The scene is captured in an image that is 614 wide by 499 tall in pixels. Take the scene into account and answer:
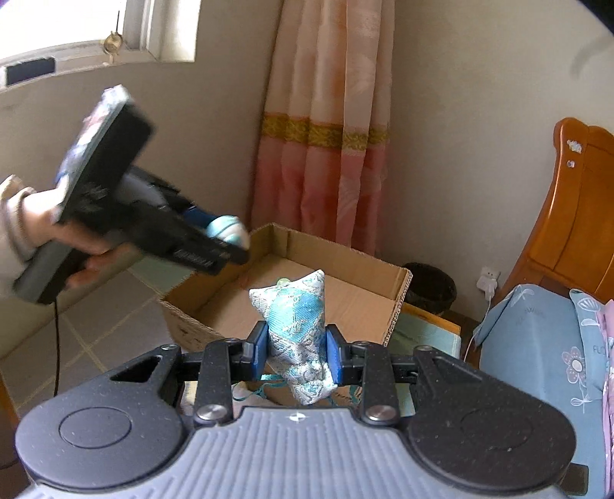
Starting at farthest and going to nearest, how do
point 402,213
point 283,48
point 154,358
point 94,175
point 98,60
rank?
1. point 402,213
2. point 283,48
3. point 98,60
4. point 94,175
5. point 154,358

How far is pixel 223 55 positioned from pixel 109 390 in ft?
2.150

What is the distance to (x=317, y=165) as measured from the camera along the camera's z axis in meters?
0.701

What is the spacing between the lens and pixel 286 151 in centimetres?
70.7

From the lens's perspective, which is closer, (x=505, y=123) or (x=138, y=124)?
(x=138, y=124)

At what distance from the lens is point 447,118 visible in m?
0.807

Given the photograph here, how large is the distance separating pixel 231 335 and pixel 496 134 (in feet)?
3.382

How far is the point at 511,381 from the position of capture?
1.826ft

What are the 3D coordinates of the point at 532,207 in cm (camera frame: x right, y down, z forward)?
(87.7, -20.9, 78.4)

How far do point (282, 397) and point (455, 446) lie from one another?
26.6 cm

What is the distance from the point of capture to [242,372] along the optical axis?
9.4 cm

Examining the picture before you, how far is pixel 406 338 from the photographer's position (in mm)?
395

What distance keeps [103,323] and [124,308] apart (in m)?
0.042

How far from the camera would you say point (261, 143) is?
723 mm

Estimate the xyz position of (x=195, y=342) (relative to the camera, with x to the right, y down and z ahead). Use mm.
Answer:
(-120, 94, 314)

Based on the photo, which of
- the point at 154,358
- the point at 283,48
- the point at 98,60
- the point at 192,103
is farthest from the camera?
the point at 283,48

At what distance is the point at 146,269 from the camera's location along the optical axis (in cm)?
46.2

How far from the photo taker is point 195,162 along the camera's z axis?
0.562 metres

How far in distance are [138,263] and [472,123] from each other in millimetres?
1074

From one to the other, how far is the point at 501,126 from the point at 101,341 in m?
1.219

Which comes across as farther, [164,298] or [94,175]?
[164,298]

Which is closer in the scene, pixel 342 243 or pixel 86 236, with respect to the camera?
pixel 86 236

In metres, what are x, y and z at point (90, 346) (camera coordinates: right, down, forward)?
(-0.294, 0.118, 0.316)
